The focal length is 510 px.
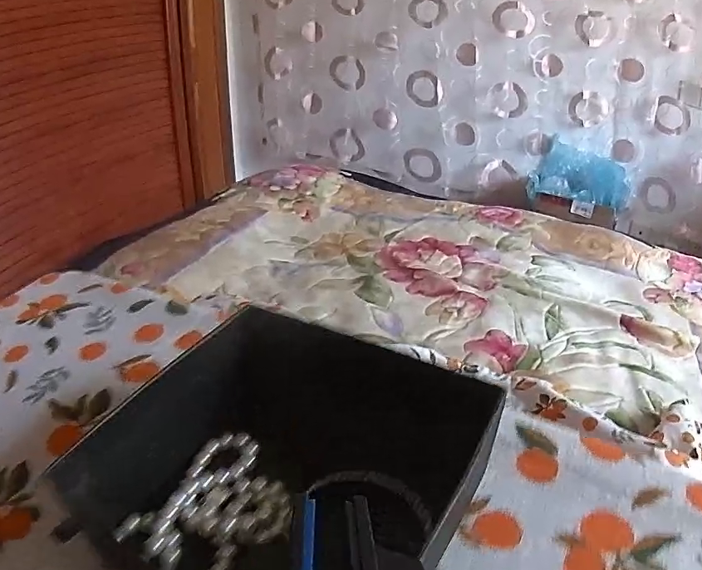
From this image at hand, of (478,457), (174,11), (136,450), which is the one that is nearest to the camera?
(478,457)

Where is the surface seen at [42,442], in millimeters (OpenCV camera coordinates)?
(-170, 80, 236)

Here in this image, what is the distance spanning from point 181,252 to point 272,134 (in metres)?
1.394

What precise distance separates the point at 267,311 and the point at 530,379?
0.560 meters

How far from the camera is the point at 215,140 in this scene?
85.57 inches

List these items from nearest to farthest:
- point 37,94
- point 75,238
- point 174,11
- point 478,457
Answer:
point 478,457 → point 37,94 → point 75,238 → point 174,11

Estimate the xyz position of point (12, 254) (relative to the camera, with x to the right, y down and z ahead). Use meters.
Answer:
(-0.662, -0.091, 0.859)

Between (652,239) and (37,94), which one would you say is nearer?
(37,94)

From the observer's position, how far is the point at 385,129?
6.675ft

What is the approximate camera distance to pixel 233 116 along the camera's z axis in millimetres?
2263

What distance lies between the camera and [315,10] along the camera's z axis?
1904mm

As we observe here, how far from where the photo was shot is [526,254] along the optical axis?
44.22 inches

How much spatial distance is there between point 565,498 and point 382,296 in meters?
0.727

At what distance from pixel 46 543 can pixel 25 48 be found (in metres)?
0.972

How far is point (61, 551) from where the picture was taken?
0.177m

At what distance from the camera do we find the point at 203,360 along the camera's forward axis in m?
0.218

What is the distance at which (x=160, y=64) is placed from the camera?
1.139 metres

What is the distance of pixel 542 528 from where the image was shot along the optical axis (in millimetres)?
193

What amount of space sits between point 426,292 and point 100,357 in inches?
28.24

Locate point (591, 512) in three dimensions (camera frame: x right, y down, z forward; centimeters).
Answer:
(11.2, 9.8, 19.8)

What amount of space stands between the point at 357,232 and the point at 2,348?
3.121ft

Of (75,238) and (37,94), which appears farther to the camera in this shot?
(75,238)

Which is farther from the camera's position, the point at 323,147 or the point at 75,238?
the point at 323,147
